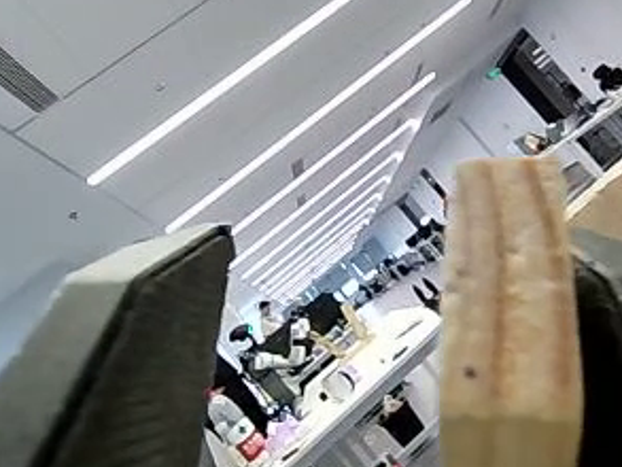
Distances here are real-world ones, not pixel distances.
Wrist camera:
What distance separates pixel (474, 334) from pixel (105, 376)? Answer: The real-world distance between pixel (474, 334) and pixel (105, 376) is approximately 39 mm.
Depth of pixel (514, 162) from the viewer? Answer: The photo places pixel (514, 162) at a depth of 89 mm.
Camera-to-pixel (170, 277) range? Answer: From the viewpoint of this photo, pixel (170, 277) is 78 mm away.
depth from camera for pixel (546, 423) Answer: Measured from the camera, pixel (546, 423) is 64 mm away.
